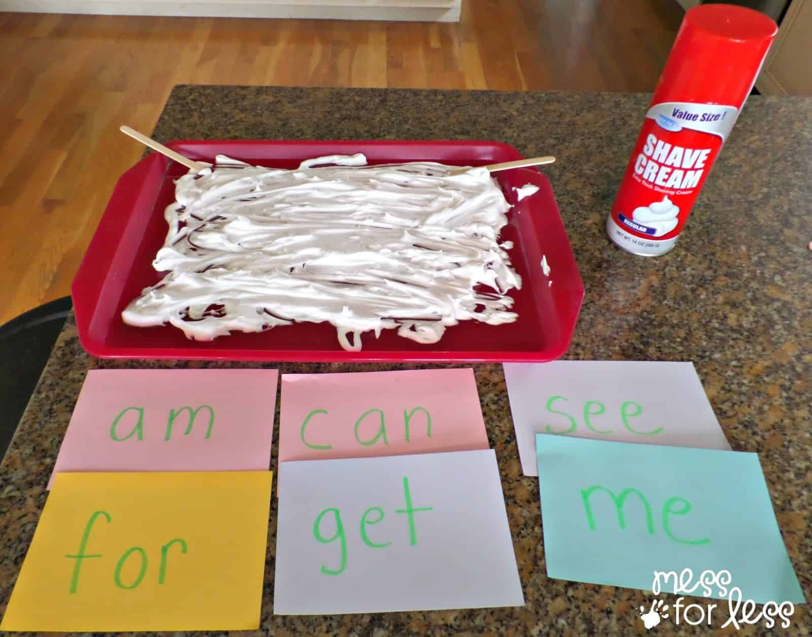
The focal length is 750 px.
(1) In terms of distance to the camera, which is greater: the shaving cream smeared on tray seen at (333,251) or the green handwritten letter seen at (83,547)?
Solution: the shaving cream smeared on tray
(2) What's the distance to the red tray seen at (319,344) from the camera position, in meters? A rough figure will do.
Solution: about 0.61 meters
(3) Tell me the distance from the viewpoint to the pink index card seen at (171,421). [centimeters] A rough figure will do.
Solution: about 56 centimeters
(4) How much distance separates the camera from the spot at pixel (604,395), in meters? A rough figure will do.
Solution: about 0.59 meters
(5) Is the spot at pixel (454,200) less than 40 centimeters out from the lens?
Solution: no
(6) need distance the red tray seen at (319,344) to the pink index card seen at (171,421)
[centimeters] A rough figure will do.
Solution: about 13 centimeters
